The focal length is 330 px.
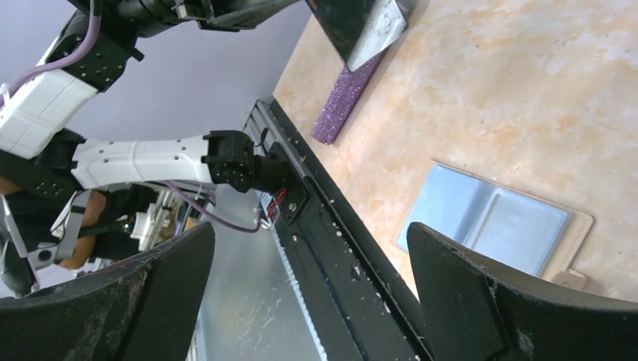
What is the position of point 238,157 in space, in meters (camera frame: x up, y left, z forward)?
(0.039, 0.126, 0.504)

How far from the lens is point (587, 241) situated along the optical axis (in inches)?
9.12

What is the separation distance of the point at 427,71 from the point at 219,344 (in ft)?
2.06

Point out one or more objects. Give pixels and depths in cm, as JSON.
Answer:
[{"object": "card holder", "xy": [489, 226], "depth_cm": 28.3}]

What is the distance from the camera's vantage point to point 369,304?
1.241 feet

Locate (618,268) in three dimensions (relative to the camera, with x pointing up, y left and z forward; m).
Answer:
(-0.058, -0.200, 0.215)

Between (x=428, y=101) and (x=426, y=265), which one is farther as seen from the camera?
(x=428, y=101)

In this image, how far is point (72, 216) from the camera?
748 millimetres

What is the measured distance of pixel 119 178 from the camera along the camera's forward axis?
490 millimetres

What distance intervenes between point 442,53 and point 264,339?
19.41 inches

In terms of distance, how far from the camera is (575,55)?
26.7 centimetres

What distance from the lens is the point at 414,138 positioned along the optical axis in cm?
38.5

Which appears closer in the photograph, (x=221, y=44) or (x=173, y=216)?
(x=221, y=44)

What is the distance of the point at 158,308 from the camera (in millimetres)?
95

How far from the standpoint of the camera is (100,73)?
1.131 ft

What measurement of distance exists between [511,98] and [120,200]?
1613 millimetres

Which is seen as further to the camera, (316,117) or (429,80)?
(316,117)

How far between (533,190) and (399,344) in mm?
197
